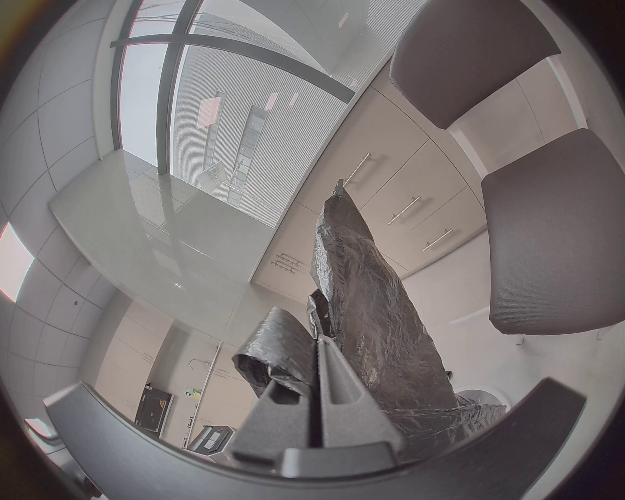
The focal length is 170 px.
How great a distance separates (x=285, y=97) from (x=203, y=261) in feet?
3.581

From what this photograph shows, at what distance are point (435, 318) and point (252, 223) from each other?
58.47 inches

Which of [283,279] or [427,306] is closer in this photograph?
[427,306]

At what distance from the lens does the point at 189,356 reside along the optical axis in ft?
6.146

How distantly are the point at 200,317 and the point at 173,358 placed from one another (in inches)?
77.04

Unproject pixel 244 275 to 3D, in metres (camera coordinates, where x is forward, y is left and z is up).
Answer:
(1.178, 0.493, -0.176)

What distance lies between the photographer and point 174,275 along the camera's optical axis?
897 millimetres

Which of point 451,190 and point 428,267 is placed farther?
point 428,267

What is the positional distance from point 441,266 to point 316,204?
0.706 metres

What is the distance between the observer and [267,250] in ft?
2.889

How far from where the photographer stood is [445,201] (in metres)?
0.489

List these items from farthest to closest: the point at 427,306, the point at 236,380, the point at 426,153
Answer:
the point at 236,380
the point at 427,306
the point at 426,153

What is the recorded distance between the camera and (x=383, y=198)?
0.544 metres

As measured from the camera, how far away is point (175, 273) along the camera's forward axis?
0.901 metres

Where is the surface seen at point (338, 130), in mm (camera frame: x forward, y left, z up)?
(413, -76, 343)

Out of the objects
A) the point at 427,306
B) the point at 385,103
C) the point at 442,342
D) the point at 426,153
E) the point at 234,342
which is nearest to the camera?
the point at 385,103

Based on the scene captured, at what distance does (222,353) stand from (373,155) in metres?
2.621

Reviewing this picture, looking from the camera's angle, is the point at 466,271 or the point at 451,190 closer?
the point at 451,190

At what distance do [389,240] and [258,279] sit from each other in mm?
873

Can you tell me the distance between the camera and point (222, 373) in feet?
5.791

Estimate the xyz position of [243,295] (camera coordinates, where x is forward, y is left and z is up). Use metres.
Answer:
(1.103, 0.472, -0.304)

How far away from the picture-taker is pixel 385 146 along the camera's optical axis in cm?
41.8

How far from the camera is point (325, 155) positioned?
0.478 metres
